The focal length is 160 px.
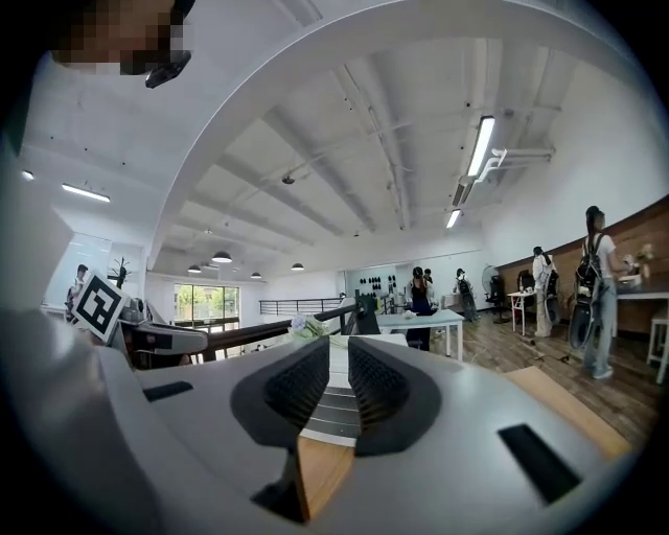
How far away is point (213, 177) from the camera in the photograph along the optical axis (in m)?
2.690

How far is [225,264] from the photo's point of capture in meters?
5.995

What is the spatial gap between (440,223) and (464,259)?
163.1 cm

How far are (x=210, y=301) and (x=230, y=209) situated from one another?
16.500 ft

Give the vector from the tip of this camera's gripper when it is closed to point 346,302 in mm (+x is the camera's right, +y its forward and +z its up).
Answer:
(310, 5503, -1452)

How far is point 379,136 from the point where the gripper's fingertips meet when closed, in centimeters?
284.5

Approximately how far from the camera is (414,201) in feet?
13.634

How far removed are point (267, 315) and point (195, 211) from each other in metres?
5.301

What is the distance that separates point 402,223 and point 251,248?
21.428 feet

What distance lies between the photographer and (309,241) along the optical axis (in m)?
6.907

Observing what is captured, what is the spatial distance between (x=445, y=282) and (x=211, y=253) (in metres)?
9.803

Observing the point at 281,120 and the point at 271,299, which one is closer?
the point at 281,120

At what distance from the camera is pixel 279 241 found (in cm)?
663.9

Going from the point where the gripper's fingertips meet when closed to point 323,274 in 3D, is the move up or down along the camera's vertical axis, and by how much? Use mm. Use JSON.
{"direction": "down", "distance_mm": 522}

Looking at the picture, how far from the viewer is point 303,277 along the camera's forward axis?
705.7cm

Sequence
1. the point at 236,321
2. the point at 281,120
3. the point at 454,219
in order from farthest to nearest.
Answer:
1. the point at 236,321
2. the point at 454,219
3. the point at 281,120

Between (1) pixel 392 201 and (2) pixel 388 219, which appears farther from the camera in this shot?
(2) pixel 388 219

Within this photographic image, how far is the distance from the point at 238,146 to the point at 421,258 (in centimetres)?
625.2

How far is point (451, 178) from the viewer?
9.838 feet

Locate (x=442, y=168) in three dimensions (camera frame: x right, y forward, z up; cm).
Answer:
(226.3, 275.4, 200.6)

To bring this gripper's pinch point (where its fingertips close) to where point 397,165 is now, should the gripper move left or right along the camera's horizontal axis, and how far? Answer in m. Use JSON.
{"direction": "right", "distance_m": 1.157}

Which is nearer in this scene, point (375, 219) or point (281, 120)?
point (281, 120)

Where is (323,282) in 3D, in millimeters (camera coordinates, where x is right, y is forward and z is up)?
(-640, 6802, -937)

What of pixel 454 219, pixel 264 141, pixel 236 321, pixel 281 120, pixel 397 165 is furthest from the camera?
pixel 236 321

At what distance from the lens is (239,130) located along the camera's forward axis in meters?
0.719

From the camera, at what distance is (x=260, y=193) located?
142.45 inches

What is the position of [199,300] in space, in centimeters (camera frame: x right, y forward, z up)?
(-650.0, 583.7, -183.7)
